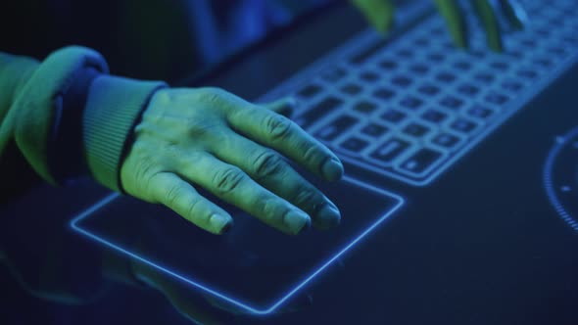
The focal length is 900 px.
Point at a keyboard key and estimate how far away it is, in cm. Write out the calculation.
Position in the image: (421, 161)
Edges: (400, 168), (441, 153)
Apparent size = sqrt((441 - 400)^2 + (168 - 153)^2) = 44 px
Physical size ≈ 3.2 cm
Depth = focal length * physical size / apparent size = 900 * 3.2 / 44 = 65.5 cm
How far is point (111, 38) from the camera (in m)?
0.90
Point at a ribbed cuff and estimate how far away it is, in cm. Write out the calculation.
Position in the image: (112, 123)
Edges: (96, 180), (125, 78)
Apparent size = sqrt((125 - 96)^2 + (180 - 78)^2) = 106 px
Physical size ≈ 7.7 cm
Depth = focal length * physical size / apparent size = 900 * 7.7 / 106 = 65.4 cm
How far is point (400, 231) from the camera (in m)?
0.60
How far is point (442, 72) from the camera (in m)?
0.78
